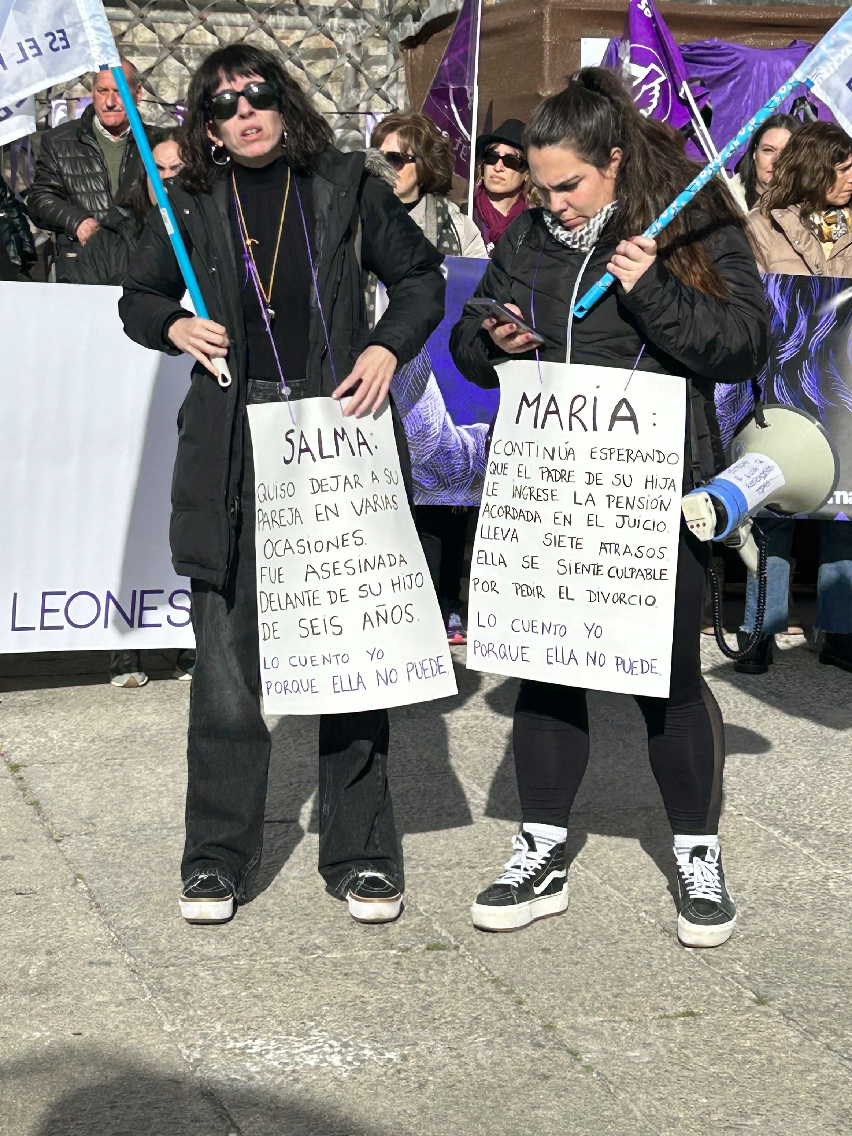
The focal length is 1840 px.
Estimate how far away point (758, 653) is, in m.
6.625
